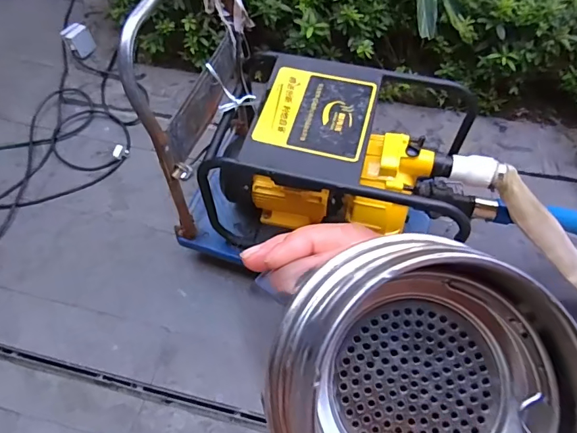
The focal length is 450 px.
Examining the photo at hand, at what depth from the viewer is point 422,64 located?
1.696 metres

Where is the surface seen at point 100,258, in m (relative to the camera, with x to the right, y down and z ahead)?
(-0.612, 0.138, 1.469)

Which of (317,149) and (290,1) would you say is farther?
(290,1)

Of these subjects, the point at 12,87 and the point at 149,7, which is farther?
the point at 12,87

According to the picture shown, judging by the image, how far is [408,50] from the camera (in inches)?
67.90

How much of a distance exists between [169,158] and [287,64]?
36.7 cm

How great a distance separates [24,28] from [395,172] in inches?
70.11

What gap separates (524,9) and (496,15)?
82 mm

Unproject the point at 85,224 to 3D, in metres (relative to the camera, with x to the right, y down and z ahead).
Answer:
(-0.668, 0.025, 1.479)

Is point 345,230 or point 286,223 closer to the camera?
point 345,230

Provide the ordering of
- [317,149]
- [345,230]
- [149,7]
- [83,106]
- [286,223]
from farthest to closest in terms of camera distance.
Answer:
[83,106] → [286,223] → [317,149] → [149,7] → [345,230]

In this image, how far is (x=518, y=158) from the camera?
1.574 meters

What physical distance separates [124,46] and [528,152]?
137.3 cm

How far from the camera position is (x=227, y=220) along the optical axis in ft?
4.235

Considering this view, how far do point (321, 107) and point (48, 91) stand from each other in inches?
47.91

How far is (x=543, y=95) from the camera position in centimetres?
167.6

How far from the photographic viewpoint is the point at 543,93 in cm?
167.1

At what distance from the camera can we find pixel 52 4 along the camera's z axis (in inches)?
78.08

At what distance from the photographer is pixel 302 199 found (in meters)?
1.158

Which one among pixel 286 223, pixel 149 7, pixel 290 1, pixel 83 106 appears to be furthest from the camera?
pixel 83 106

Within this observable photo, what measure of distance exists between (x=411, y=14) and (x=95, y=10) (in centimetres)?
134.1

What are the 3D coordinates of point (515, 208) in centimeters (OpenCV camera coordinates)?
(52.4, -1.8, 104.0)

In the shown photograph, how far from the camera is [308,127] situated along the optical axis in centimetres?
100.2
